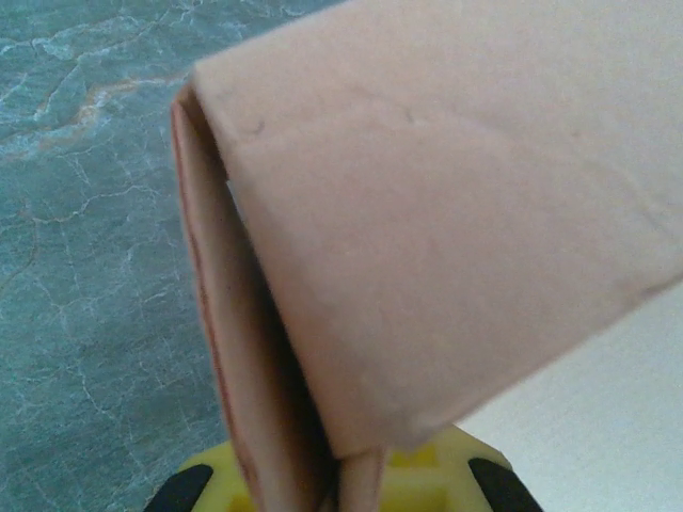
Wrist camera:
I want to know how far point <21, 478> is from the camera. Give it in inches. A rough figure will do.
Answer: 5in
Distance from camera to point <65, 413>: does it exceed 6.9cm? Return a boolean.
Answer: true
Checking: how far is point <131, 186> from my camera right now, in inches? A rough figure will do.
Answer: 7in
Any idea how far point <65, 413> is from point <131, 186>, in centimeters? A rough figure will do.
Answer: 9cm
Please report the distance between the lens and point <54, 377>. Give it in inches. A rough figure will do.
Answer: 6in
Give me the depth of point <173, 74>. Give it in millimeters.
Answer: 193mm
